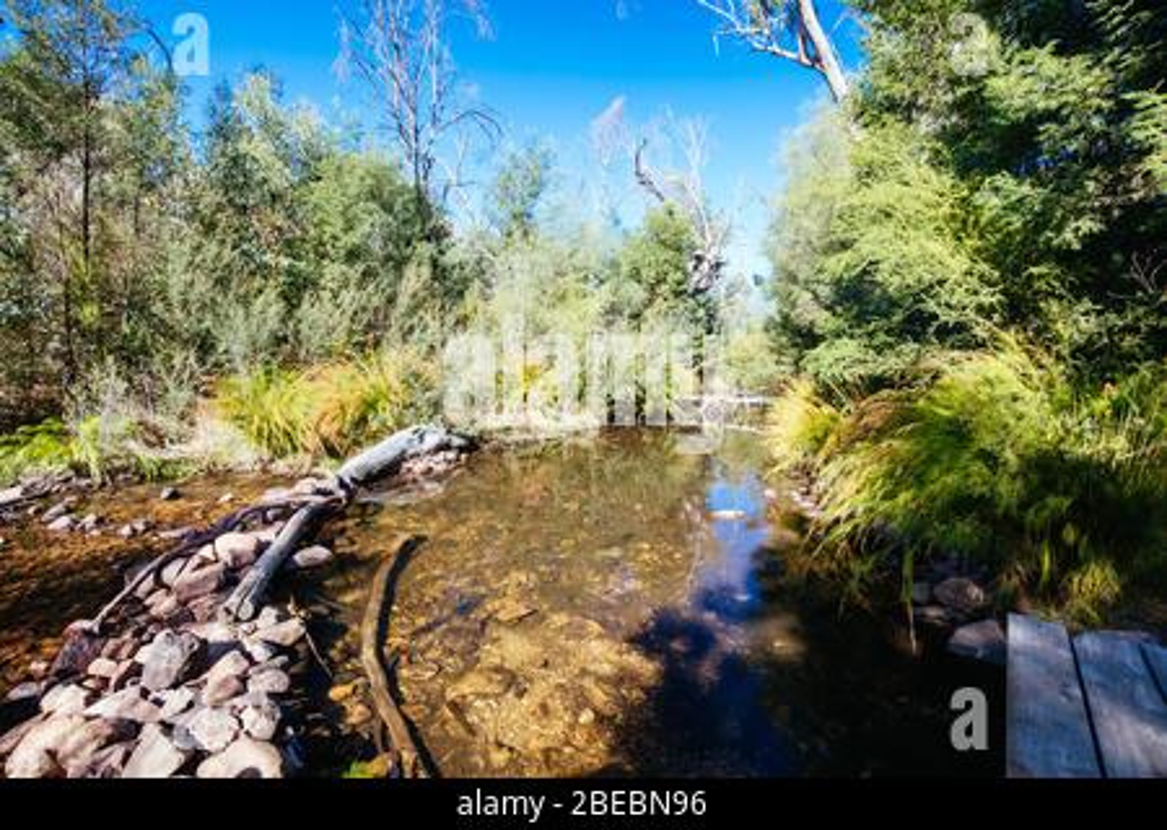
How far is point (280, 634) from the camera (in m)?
2.807
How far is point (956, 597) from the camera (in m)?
3.008
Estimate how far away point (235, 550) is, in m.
3.584
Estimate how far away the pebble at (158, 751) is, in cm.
185.6
